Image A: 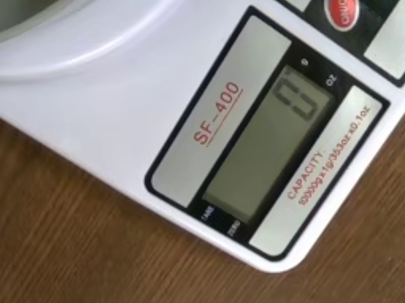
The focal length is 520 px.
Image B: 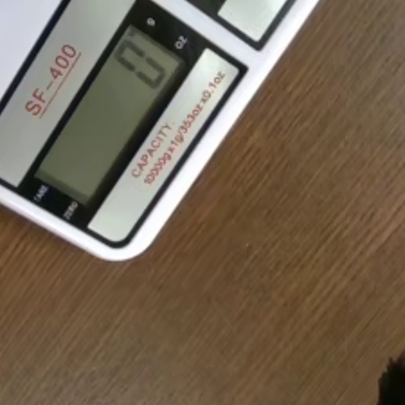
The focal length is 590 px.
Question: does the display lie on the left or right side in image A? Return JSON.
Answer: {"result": "right"}

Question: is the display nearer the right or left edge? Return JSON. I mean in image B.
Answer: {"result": "left"}

